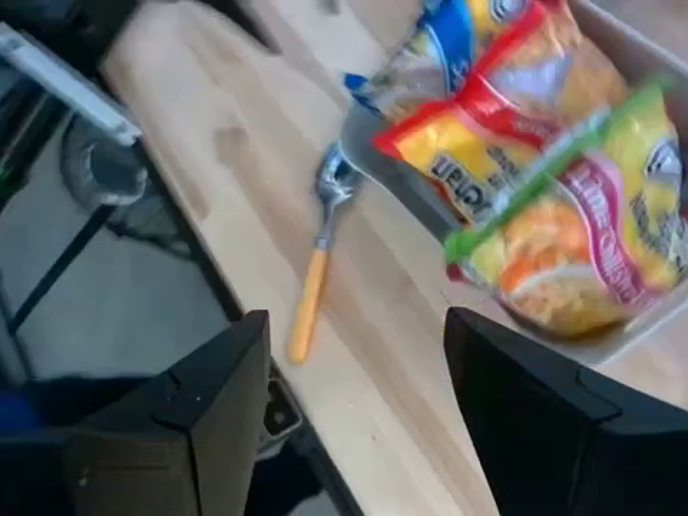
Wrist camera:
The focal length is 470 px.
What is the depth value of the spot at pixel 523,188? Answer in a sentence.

The z-distance from the camera to the spot at pixel 523,188 is 214 mm.

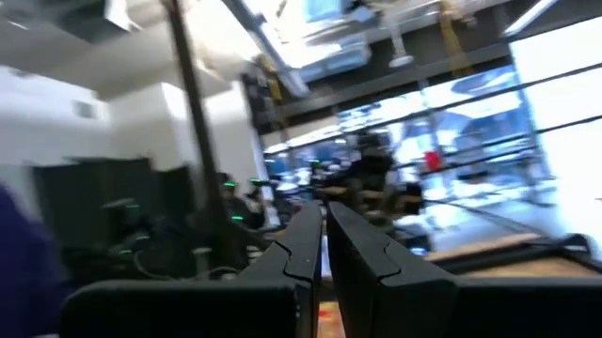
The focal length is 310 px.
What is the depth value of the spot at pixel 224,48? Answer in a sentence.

The z-distance from the camera to the spot at pixel 224,48 is 3464 mm.

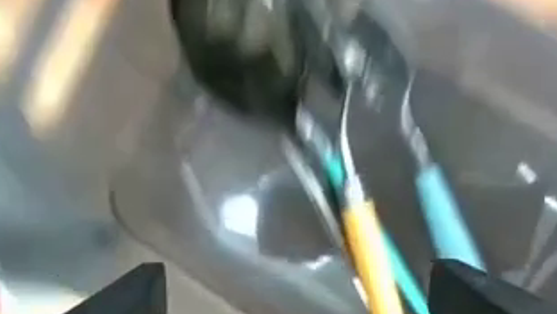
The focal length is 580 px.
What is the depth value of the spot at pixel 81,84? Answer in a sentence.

The z-distance from the camera to the spot at pixel 81,84 is 249 mm.

